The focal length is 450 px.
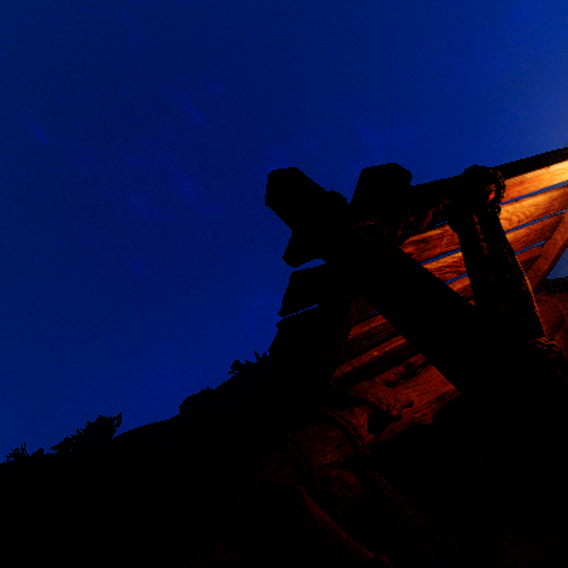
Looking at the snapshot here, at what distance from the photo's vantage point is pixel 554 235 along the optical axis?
5.57 metres

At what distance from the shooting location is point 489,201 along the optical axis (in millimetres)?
3035

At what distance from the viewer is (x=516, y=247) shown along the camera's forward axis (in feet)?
16.5

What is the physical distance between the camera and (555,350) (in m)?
1.65

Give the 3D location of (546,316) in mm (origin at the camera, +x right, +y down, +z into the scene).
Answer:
(3224, 382, 5941)

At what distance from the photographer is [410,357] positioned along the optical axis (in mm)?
5276

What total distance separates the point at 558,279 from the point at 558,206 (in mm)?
4957

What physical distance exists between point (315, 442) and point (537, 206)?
10.4 feet

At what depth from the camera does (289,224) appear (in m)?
2.55

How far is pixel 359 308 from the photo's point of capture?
327cm

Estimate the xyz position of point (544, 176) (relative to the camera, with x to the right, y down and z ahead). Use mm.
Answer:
(1852, -771, 3372)

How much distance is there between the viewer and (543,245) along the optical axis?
18.7ft

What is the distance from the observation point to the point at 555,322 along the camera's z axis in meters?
6.00

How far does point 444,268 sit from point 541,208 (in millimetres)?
1499

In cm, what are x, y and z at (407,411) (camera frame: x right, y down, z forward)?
(114, 116, 437)
